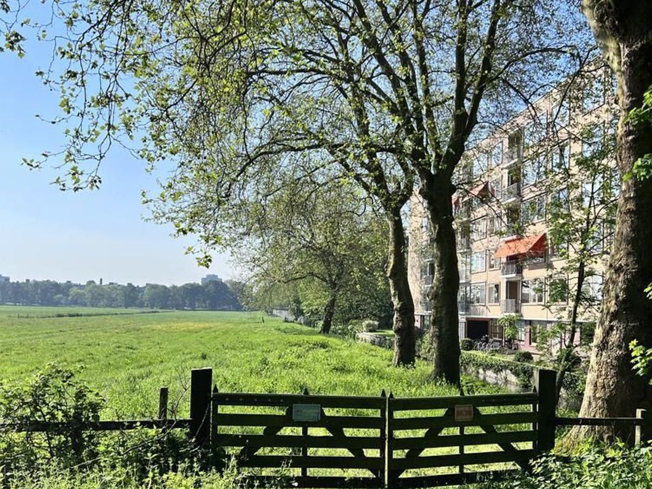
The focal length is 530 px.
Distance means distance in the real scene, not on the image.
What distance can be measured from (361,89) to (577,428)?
8194 millimetres

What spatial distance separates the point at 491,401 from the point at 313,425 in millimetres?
2511

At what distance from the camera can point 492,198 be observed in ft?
54.8

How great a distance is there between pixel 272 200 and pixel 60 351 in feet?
72.4

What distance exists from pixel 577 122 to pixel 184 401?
39.6 feet

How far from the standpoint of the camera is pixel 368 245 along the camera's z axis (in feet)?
113

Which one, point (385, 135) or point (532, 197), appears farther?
point (532, 197)

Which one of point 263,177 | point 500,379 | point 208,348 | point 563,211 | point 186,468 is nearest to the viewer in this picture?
point 186,468

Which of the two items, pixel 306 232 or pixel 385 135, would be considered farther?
pixel 306 232

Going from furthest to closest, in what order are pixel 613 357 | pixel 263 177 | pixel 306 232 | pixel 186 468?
pixel 306 232 > pixel 263 177 > pixel 613 357 > pixel 186 468

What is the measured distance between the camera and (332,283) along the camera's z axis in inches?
1760

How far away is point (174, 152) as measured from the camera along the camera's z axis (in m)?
8.67

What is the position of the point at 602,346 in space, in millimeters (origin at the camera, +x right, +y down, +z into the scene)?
(3738, 1384, 7204)

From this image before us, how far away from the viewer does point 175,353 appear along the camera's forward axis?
2971 centimetres

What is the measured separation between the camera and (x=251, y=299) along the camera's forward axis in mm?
66090

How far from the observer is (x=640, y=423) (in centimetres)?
675

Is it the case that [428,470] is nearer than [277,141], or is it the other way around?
[428,470]

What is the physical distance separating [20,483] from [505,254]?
45946mm

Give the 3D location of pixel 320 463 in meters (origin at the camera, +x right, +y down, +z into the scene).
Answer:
(-0.08, 2.85, 6.71)

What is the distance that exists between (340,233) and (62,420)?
21.0 metres

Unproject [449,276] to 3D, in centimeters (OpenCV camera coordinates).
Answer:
(359, 95, 1542)

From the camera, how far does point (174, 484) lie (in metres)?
4.59

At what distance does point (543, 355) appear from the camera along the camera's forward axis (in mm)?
13718
